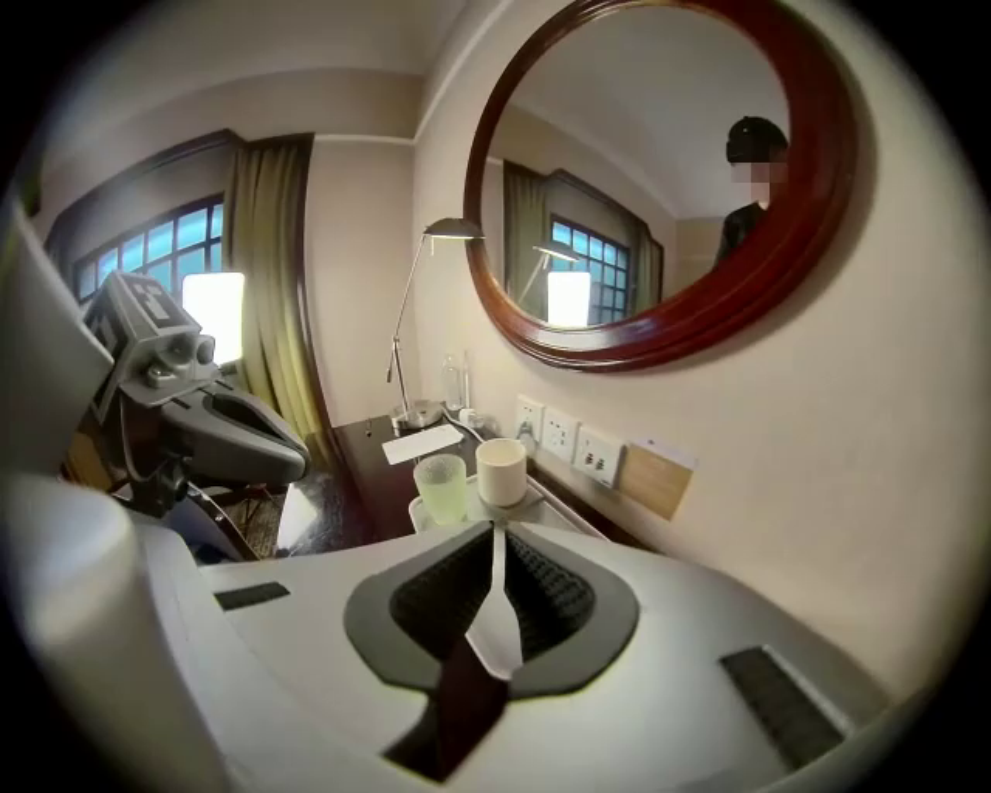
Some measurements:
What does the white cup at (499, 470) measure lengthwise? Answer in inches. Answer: 4.7
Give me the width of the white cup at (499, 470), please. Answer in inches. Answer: 3.1
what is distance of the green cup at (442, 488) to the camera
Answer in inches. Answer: 12.5
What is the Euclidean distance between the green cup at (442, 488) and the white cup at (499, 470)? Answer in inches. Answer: 3.6
